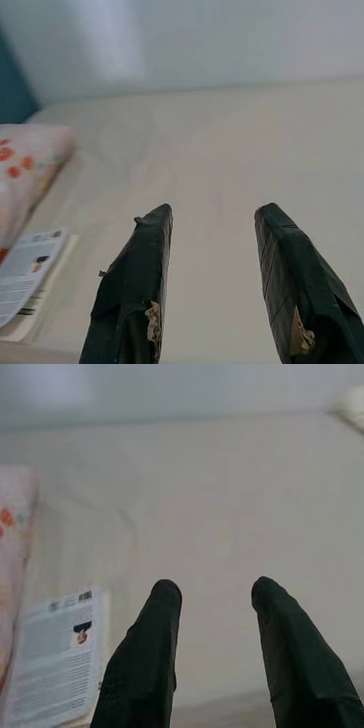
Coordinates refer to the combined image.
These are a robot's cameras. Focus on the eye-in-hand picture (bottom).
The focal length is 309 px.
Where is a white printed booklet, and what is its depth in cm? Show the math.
Location: (55, 660)
Opposite edges: (17, 651), (101, 667)
Size in the image = sqrt((101 - 17)**2 + (667 - 651)**2) = 86 px
Physical size ~ 11.9 cm
Depth = focal length * physical size / size in the image = 309 * 11.9 / 86 = 42.8 cm
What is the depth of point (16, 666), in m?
0.401
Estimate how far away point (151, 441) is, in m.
0.840
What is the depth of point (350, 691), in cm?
6.2
